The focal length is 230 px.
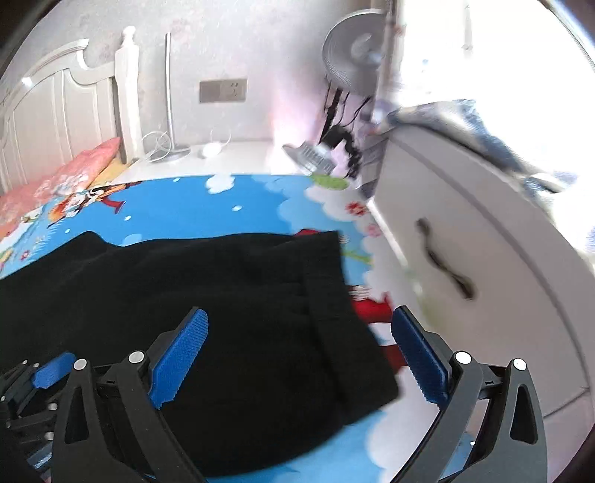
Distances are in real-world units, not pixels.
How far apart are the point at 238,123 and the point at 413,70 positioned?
62.8 centimetres

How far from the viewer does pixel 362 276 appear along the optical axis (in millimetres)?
274

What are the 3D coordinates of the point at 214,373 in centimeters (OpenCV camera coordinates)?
(-6.8, 10.3, 15.6)

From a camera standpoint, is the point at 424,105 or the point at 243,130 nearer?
the point at 424,105

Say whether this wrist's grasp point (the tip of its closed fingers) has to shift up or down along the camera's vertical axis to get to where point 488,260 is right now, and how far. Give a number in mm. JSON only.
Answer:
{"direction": "up", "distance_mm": 23}

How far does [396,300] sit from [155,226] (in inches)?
14.38

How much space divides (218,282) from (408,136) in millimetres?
307

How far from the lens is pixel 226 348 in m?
0.173

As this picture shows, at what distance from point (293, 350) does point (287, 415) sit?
57 millimetres

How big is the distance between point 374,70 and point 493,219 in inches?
23.34

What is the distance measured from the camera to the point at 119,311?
0.177m

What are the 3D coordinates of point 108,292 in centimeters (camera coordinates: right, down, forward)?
(-21.4, 5.2, 18.8)

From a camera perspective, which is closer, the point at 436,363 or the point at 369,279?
the point at 436,363

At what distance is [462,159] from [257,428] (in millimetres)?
298

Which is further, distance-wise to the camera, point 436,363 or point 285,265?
point 285,265

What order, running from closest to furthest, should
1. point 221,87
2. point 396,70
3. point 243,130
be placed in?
point 396,70
point 221,87
point 243,130

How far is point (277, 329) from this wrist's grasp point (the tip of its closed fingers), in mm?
73

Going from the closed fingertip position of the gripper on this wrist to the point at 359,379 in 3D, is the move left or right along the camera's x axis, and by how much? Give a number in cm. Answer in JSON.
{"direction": "right", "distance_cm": 4.2}

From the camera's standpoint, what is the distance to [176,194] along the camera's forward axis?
391 mm

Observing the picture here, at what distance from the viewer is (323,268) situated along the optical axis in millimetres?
220

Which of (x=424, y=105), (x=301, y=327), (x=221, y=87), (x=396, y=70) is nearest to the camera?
(x=301, y=327)

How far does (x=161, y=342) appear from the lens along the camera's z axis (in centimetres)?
7.7

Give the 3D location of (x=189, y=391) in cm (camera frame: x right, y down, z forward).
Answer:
(-8.7, 11.5, 14.0)

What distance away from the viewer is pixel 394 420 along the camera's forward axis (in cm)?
14.4

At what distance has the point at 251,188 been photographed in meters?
0.422

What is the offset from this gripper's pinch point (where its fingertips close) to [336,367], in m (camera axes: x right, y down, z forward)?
(0.026, 0.051, 0.019)

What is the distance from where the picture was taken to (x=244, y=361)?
16.7cm
